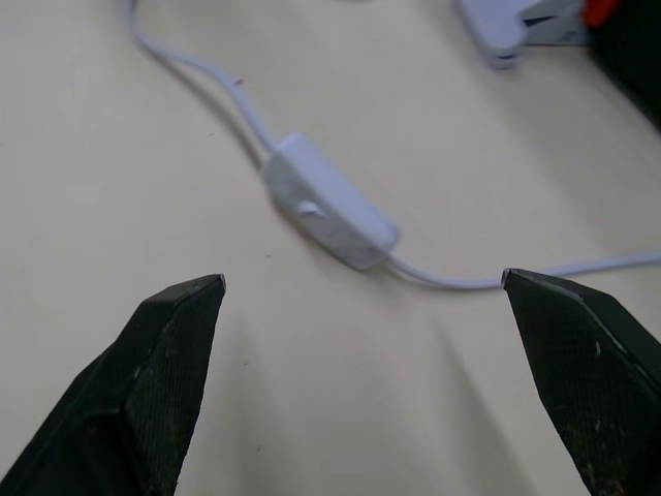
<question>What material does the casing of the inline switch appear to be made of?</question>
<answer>The casing appears to be made of plastic.</answer>
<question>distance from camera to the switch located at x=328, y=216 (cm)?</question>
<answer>About 14.6 centimetres</answer>
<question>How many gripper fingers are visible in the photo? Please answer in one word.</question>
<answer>Two</answer>
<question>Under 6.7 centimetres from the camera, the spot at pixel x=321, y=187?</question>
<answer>No</answer>
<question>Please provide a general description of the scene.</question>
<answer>A pale inline switch on a thin cable lies on a light beige surface. Two dark gripper fingers extend into view from the lower left and lower right. Part of a pale object and a dark object with a red area are visible in the upper right corner.</answer>
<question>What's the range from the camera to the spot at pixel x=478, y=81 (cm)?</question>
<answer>About 24.1 centimetres</answer>
